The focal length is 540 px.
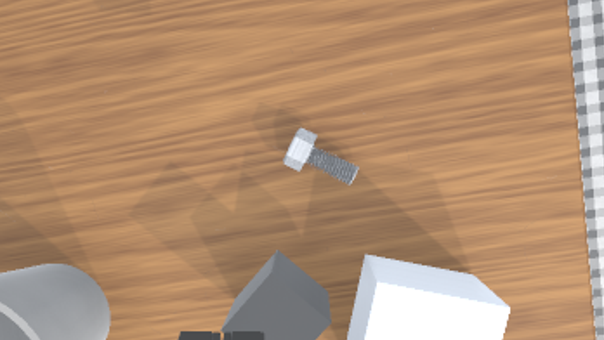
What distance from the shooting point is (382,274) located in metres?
0.222

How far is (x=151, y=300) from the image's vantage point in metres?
0.262

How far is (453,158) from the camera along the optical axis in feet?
0.837

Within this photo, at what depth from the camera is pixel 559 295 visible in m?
0.259

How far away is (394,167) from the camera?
0.256 m

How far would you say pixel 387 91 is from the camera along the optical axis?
0.832 ft

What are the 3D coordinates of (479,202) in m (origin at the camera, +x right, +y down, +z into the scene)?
(0.081, 0.016, 0.256)

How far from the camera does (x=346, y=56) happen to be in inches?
9.95

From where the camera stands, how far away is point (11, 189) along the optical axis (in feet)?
0.851

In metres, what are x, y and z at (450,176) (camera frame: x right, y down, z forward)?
(0.067, 0.004, 0.256)
